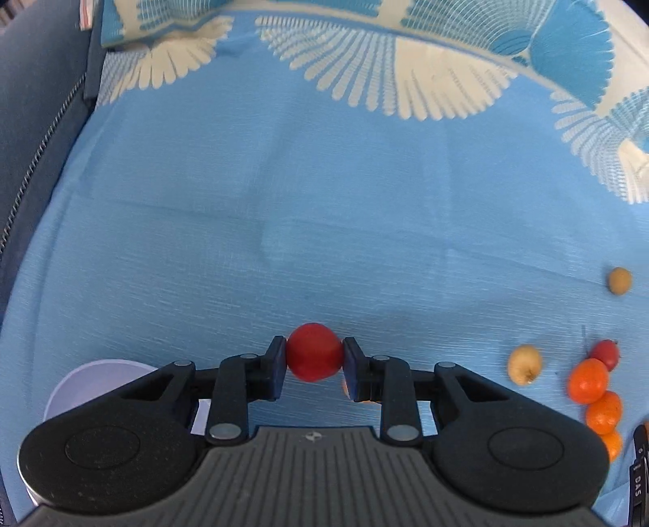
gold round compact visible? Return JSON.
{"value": false}
What distance is the blue cloth at [325, 195] from the camera at? (in m) Return JSON.
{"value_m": 0.197}
Give the pixel coordinates of a pale yellow fruit. Return JSON.
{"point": [524, 364]}
depth from camera for the small red fruit at [314, 352]
(in m) Return JSON.
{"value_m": 0.136}
Find a white round container. Give the pixel, then the depth in m. Return JSON.
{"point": [93, 385], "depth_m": 0.149}
